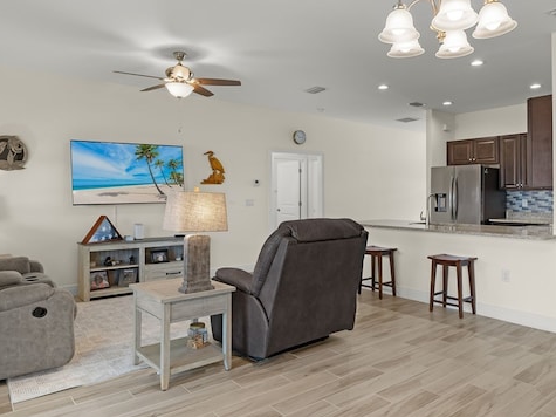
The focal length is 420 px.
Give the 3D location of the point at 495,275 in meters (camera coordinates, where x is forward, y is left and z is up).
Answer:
(4.13, -2.19, -0.67)

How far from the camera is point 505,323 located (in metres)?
3.95

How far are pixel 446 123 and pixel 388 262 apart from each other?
10.4 ft

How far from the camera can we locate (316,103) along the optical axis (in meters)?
6.57

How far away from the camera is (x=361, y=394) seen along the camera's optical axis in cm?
265

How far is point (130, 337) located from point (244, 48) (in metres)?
2.86

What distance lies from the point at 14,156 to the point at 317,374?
4142 mm

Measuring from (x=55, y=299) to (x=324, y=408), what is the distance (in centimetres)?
193

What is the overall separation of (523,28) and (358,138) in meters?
4.72

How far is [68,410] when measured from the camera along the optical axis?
2.56 meters

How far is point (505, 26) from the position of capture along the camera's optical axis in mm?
1960

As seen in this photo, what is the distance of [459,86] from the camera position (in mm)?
5310

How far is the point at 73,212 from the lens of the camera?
5.34 meters

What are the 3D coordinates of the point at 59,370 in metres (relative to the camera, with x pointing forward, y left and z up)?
(3.10, 1.51, -1.12)

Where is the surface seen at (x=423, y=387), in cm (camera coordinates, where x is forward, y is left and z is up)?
(271, -94, -115)

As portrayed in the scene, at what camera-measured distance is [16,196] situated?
4994 mm

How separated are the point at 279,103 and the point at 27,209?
366 centimetres

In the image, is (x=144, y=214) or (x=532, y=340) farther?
(x=144, y=214)

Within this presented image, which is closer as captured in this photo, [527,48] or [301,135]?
[527,48]

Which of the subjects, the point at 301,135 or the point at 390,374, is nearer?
the point at 390,374

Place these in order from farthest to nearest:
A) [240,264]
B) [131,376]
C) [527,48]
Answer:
[240,264] → [527,48] → [131,376]

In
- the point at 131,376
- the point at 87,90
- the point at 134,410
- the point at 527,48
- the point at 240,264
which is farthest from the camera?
the point at 240,264

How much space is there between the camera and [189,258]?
2949 mm
